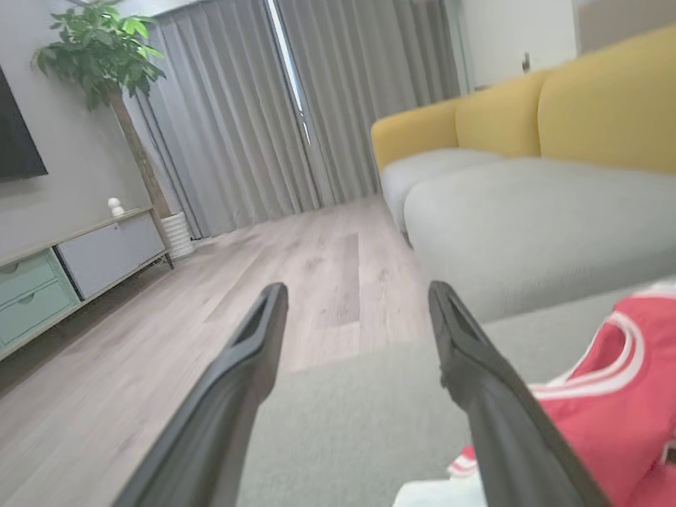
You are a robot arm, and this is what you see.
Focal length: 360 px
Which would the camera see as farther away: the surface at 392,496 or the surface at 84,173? The surface at 84,173
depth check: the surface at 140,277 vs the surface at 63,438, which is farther The surface at 140,277
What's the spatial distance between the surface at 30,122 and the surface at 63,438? Approximately 83.5 inches
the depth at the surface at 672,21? Approximately 41.6 inches
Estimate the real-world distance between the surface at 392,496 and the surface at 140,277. Approximately 120.8 inches
